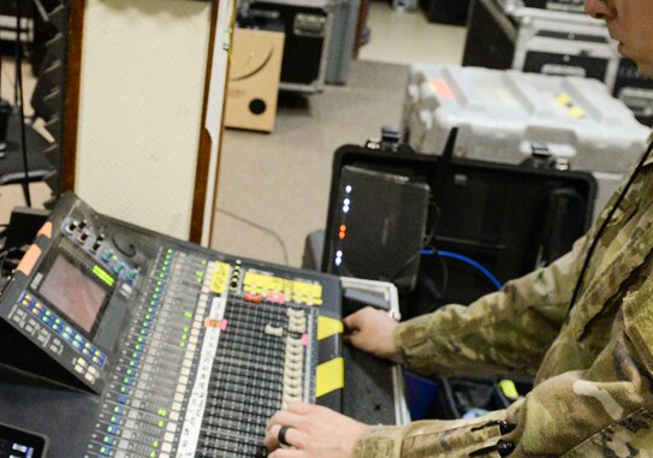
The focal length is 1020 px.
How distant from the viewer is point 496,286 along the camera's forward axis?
7.16 ft

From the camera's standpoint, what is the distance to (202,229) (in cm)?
173

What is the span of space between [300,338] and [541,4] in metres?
2.76

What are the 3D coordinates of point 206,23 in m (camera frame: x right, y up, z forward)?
(-0.19, 0.32, 1.57)

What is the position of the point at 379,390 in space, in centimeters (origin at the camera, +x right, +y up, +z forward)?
(8, -24, 150)

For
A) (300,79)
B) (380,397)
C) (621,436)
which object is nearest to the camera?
(621,436)

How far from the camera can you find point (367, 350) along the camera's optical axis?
1.55m

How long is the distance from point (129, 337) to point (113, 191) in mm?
386

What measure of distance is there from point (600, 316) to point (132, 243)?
71cm

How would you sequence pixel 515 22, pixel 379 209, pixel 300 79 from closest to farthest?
pixel 379 209 → pixel 515 22 → pixel 300 79

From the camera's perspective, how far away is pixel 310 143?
5.05 metres

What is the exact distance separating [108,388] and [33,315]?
128mm

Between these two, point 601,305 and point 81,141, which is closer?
point 601,305

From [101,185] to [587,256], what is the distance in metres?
0.78

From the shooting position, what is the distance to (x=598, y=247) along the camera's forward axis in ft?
4.30

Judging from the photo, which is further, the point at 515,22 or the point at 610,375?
the point at 515,22

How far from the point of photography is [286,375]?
4.45 feet

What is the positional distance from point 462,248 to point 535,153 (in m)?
0.26

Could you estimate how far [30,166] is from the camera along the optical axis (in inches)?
110

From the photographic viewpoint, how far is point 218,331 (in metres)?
1.41

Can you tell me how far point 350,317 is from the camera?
1586 mm

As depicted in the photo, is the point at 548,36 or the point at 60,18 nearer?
the point at 60,18

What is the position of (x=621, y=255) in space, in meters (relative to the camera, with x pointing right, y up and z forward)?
(0.32, -0.03, 1.13)
